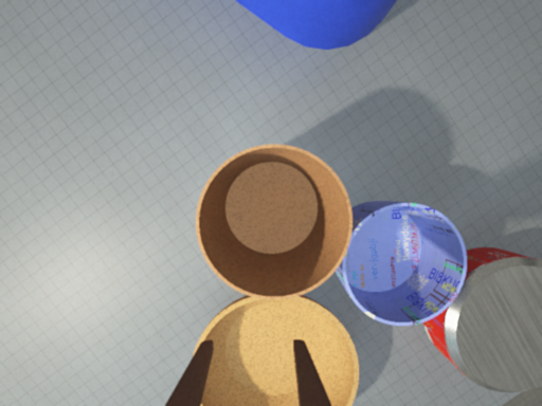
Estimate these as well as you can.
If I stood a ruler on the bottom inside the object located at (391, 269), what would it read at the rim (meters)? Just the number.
0.040
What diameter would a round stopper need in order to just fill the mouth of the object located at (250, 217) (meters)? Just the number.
0.065
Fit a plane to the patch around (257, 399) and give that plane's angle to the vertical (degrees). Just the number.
45
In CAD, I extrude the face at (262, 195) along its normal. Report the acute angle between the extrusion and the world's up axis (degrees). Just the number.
0
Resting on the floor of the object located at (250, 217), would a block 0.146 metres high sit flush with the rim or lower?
Nope
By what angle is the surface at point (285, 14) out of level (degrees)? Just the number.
90
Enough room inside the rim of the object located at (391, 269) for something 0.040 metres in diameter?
Yep
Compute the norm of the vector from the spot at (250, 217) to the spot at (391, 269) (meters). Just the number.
0.103
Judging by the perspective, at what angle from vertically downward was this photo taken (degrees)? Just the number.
4
